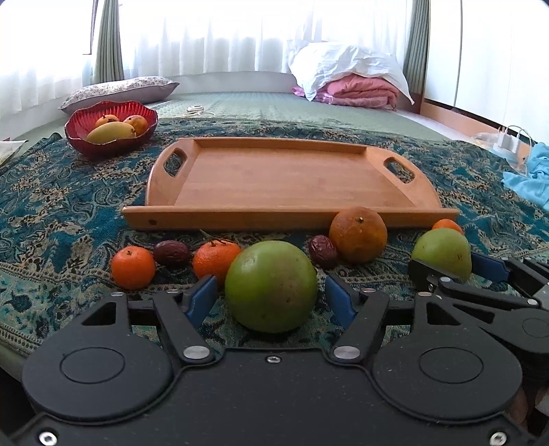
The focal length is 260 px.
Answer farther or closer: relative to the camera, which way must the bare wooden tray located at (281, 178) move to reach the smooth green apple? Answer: closer
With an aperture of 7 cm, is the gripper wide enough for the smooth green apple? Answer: yep
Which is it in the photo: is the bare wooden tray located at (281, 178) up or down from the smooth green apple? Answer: up
